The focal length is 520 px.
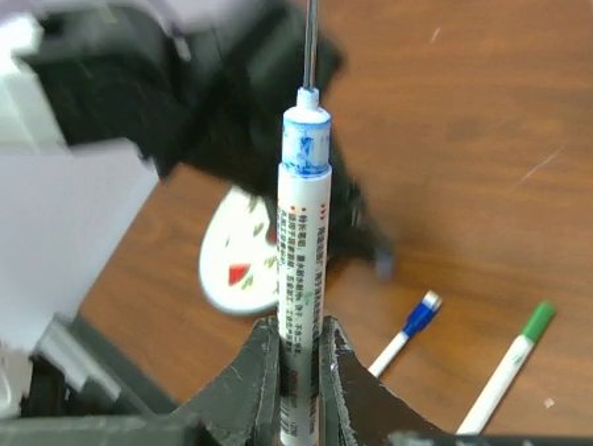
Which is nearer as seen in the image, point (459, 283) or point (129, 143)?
point (129, 143)

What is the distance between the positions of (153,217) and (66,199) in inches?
5.19

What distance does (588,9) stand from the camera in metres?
0.484

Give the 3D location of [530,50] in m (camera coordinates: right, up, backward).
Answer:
(0.223, 0.163, -0.500)

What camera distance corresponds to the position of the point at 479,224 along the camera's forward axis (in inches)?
17.11

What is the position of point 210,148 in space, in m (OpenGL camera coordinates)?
(-0.053, 0.045, -0.326)

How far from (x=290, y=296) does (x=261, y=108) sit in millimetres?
215

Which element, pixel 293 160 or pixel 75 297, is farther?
pixel 75 297

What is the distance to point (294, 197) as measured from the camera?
108 mm

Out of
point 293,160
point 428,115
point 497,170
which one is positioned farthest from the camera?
point 428,115

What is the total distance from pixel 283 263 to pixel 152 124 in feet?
0.665

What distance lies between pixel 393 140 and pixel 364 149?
0.116 feet

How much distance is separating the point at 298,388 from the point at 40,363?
0.461 metres

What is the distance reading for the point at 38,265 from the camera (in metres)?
0.774

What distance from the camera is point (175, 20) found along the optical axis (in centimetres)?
84.4

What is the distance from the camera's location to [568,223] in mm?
388

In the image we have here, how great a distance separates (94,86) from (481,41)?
16.52 inches

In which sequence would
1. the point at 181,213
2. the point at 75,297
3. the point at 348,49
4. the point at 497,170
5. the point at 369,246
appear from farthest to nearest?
the point at 75,297
the point at 181,213
the point at 348,49
the point at 497,170
the point at 369,246

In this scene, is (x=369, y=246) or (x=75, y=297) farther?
(x=75, y=297)

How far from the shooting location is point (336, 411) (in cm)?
8.3

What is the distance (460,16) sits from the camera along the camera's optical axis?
590mm

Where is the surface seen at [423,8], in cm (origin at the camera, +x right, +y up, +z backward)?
(15.3, 25.5, -63.8)

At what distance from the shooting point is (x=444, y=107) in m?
0.531
